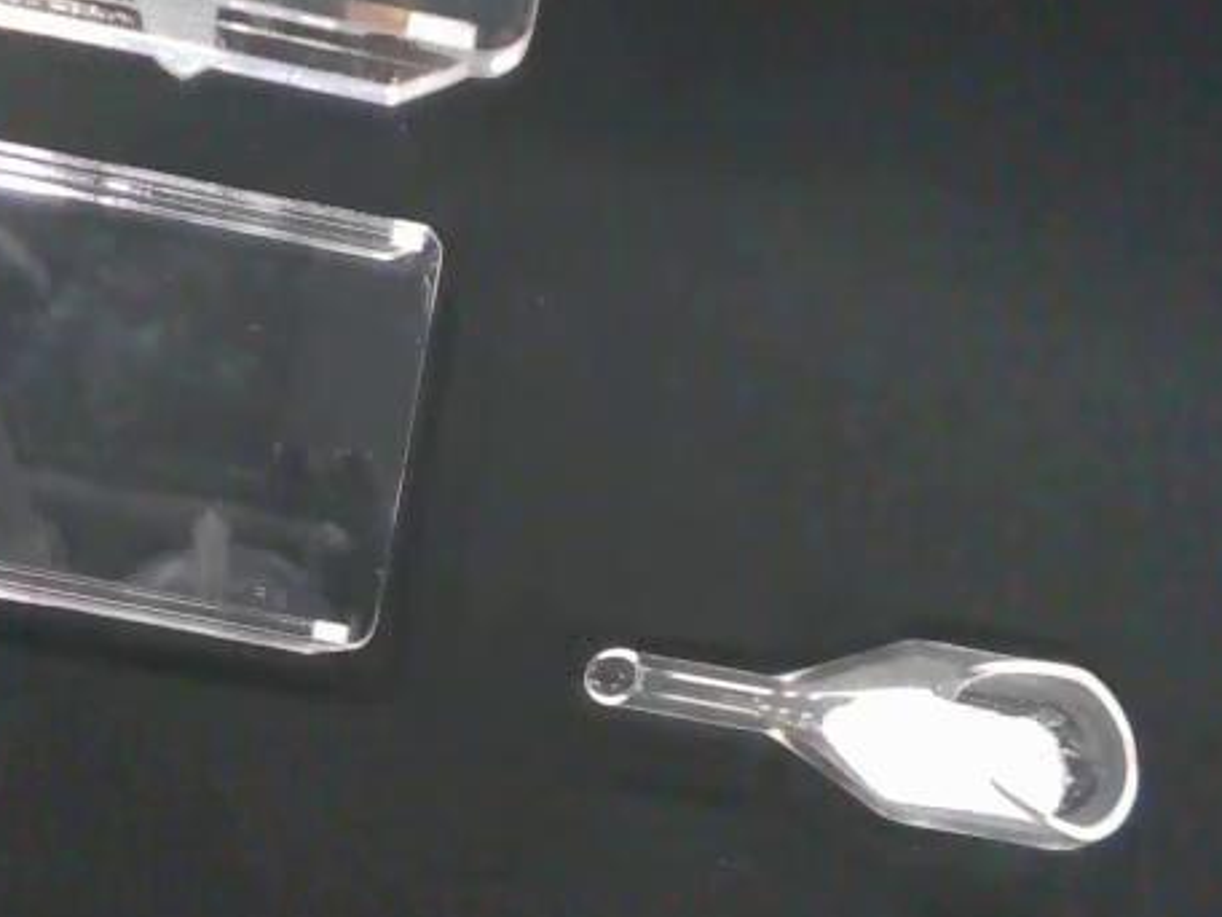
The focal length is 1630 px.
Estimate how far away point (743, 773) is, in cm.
32.7
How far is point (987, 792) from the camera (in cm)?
32.3
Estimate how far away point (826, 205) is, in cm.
37.3
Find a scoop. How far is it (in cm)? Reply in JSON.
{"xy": [931, 738], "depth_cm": 32.3}
